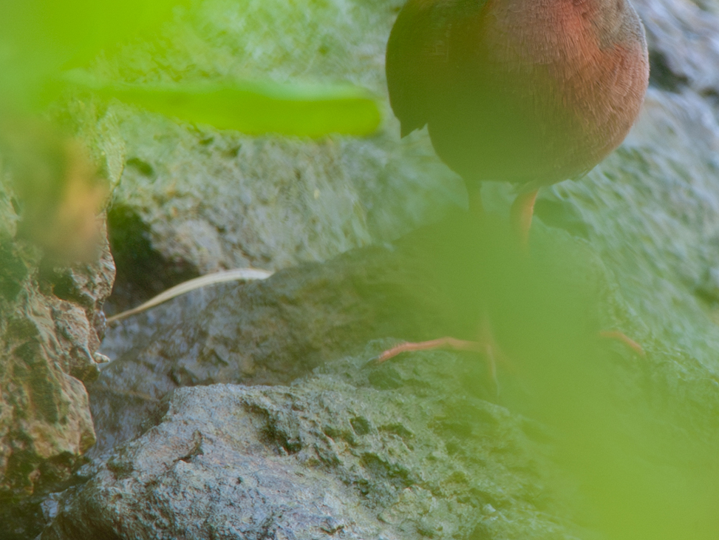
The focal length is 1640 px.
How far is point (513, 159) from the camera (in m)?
0.579
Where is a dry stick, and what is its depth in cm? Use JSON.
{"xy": [195, 285], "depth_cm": 62.9}
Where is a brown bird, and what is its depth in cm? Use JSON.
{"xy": [521, 45], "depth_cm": 55.9}
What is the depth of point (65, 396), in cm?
51.7
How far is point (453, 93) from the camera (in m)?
0.576
